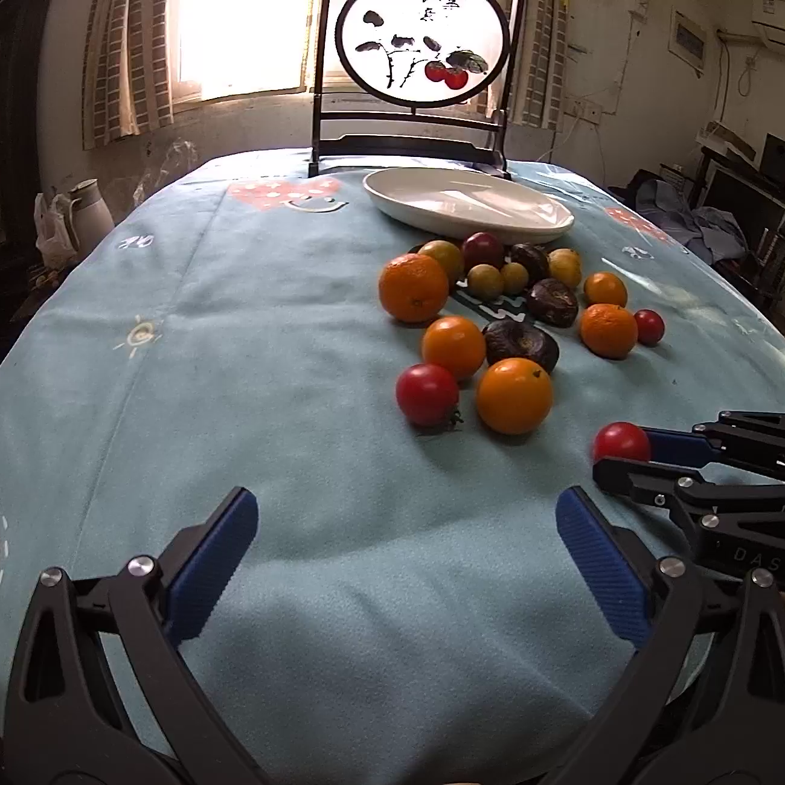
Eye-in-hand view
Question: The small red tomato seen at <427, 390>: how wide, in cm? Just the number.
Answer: 2.9

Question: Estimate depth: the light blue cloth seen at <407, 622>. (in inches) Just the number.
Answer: 4.2

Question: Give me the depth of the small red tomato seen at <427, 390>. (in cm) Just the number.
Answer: 17.0

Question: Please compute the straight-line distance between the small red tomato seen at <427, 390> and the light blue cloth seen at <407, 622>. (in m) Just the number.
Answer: 0.100

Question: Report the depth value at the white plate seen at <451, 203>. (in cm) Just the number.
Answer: 43.7

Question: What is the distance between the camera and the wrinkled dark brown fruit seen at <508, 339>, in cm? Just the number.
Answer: 20.8

